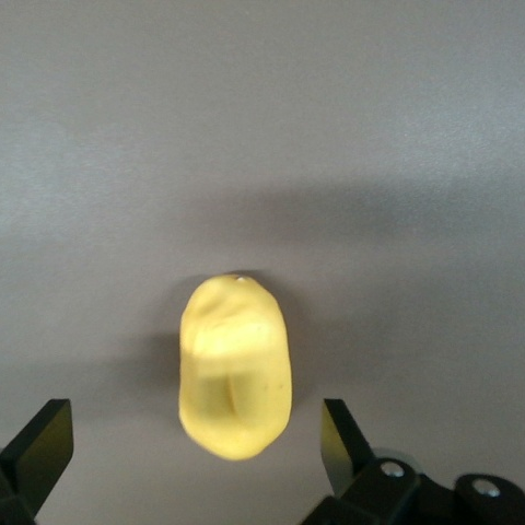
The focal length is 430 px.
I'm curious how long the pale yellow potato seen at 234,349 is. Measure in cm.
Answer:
About 8.7 centimetres.
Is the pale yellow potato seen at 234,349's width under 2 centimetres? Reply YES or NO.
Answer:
NO.
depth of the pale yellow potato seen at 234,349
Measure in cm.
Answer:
About 18.9 centimetres.
